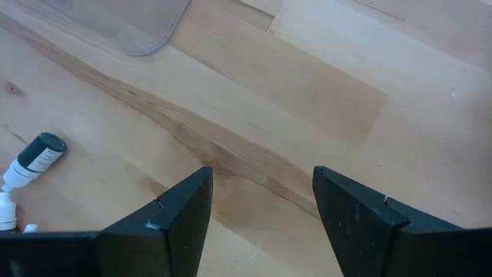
### the dark-capped bottle at (x=34, y=158) less than 7cm from the end effector fingertips
Yes or no?
No.

